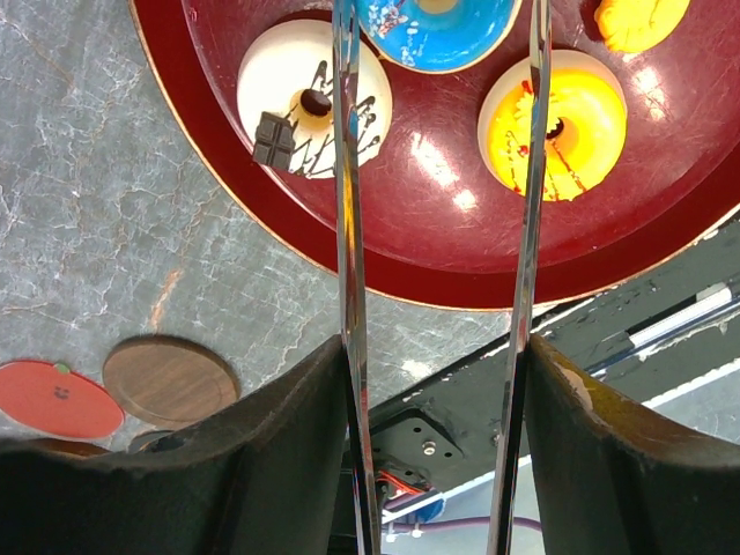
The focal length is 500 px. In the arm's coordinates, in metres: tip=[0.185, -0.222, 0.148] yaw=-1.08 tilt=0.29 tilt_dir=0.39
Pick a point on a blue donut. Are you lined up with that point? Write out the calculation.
Blue donut: pixel (435, 43)
Spot straight below the gripper: (428, 170)
Gap right in the image ~ 0.003 m
Gap up in the image ~ 0.067 m
Image right, in the arm's axes = (cos(yaw), sin(yaw)) = (cos(-1.08), sin(-1.08)) = (0.471, -0.882)
Image up, in the arm's axes = (-sin(yaw), cos(yaw)) = (0.882, 0.471)
Move = gap right * image right + gap up * image up = 0.003 * (0.471, -0.882) + 0.067 * (0.882, 0.471) = (0.061, 0.029) m
Target = tip + move = (0.185, -0.222) + (0.061, 0.029) = (0.246, -0.193) m
Length of the move = sqrt(0.061**2 + 0.029**2) = 0.068 m
Lined up (within 0.02 m)? 0.068 >= 0.02, so no
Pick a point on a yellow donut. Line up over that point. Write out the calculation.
Yellow donut: pixel (587, 112)
Spot straight below the gripper: (428, 170)
Gap right in the image ~ 0.070 m
Gap up in the image ~ 0.037 m
Image right, in the arm's axes = (cos(yaw), sin(yaw)) = (cos(-1.08), sin(-1.08)) = (0.471, -0.882)
Image up, in the arm's axes = (-sin(yaw), cos(yaw)) = (0.882, 0.471)
Move = gap right * image right + gap up * image up = 0.070 * (0.471, -0.882) + 0.037 * (0.882, 0.471) = (0.066, -0.044) m
Target = tip + move = (0.185, -0.222) + (0.066, -0.044) = (0.251, -0.266) m
Length of the move = sqrt(0.066**2 + (-0.044)**2) = 0.079 m
Lined up before the move (within 0.02 m)? 0.079 >= 0.02, so no
